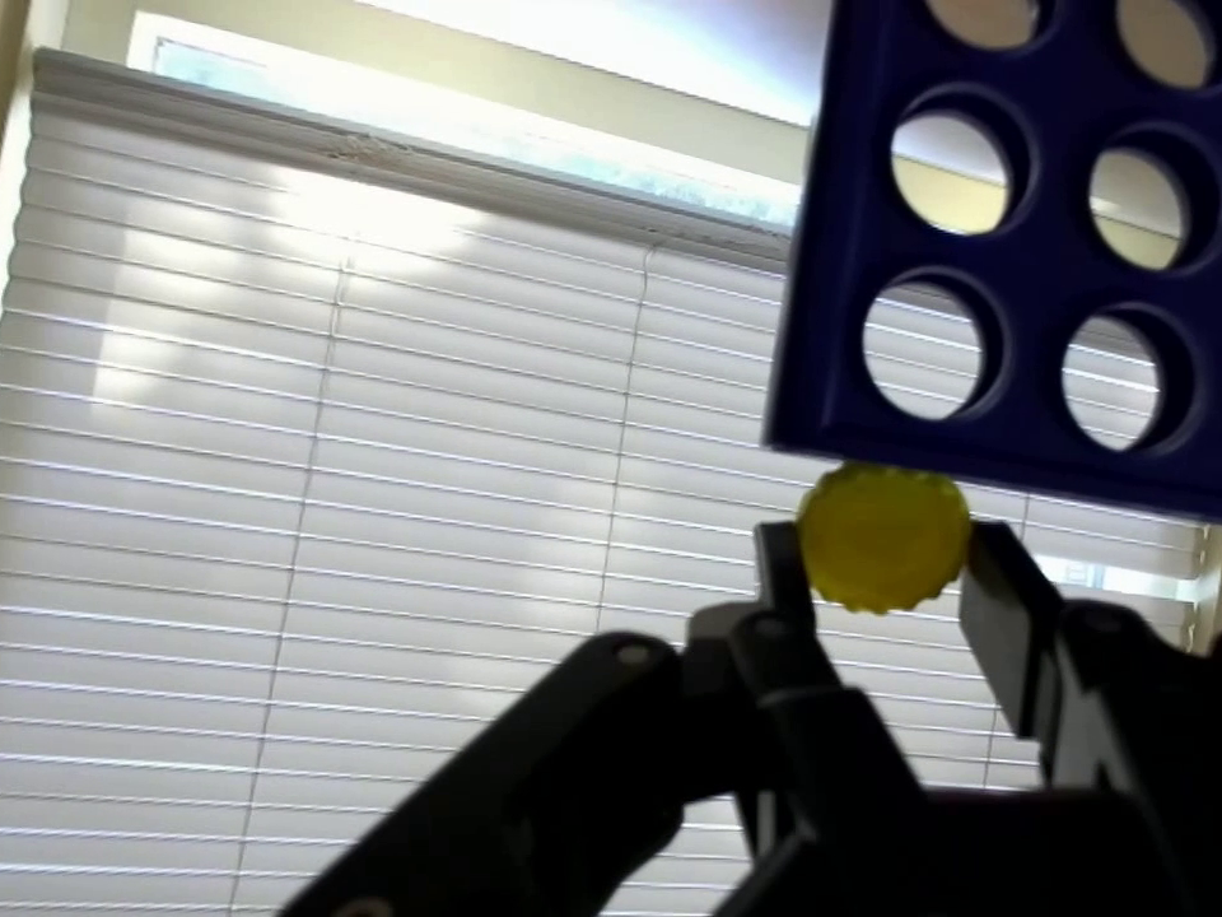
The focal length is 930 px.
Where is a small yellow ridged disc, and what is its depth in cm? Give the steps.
Pixel: (881, 513)
Endpoints: (797, 528), (965, 551)
Span in the image = √((965 − 797)² + (551 − 528)²) = 170 px
Physical span ≈ 2.9 cm
Distance = focal length × physical span / span in the image = 930 × 2.9 / 170 = 15.9 cm
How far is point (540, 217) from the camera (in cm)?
62.3
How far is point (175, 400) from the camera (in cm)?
56.4
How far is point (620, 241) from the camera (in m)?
0.64
